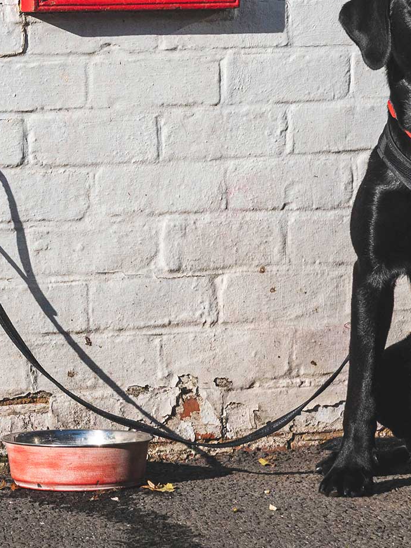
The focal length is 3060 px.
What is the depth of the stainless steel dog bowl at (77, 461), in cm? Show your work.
Edges: (8, 460), (146, 460)
Real span ≈ 36.7 cm
Span in the image = 146 − 8 = 138 px
Distance = focal length × real span ÷ span in the image = 3060 × 36.7 ÷ 138 = 813.8 cm
